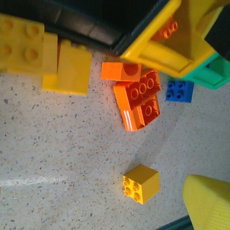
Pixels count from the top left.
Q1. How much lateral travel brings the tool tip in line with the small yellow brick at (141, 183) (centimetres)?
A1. right: 6.7 centimetres

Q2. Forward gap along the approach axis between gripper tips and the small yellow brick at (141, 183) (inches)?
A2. 4.3 inches

